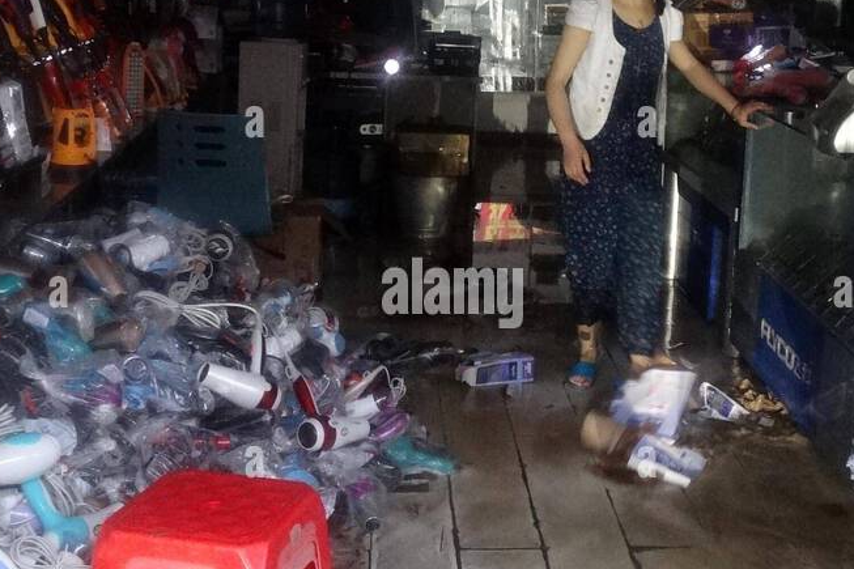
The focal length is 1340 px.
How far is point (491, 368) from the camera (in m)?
5.03
